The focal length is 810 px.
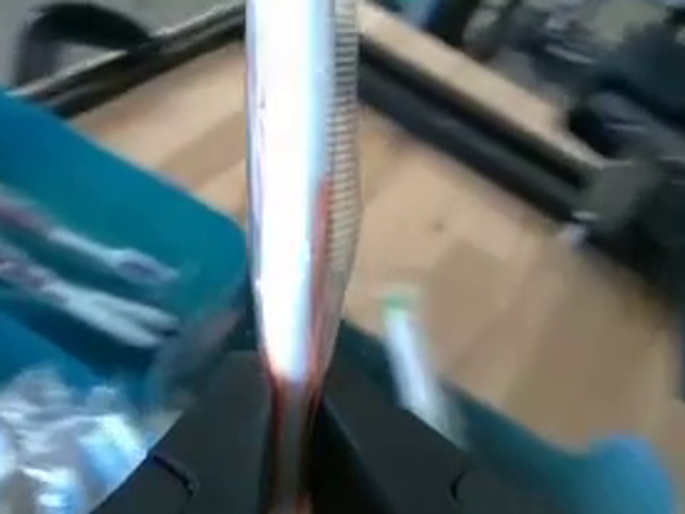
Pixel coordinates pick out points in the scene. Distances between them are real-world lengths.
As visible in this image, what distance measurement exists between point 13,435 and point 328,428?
0.192m

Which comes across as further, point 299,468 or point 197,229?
point 197,229

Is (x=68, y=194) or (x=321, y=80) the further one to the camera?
(x=68, y=194)

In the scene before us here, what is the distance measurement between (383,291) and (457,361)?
0.202ft

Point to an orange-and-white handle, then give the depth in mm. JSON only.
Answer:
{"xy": [286, 110], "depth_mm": 95}

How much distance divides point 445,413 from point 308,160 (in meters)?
0.299

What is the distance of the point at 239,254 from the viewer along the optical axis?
39.9 cm

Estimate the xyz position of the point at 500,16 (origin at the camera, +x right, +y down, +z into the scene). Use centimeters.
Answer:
(47.5, -74.4, 260.0)

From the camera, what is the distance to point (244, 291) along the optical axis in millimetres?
359

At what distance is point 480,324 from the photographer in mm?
523

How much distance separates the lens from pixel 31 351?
307 mm

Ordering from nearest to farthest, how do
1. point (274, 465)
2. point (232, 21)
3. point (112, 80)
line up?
point (274, 465), point (112, 80), point (232, 21)

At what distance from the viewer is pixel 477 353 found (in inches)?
19.75

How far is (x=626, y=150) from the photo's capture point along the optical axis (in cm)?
35.6

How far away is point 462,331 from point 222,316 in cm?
21.2

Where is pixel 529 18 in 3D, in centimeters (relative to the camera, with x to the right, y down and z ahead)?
(56.2, -73.1, 259.5)

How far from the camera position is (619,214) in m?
0.630

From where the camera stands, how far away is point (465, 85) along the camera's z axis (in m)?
0.738
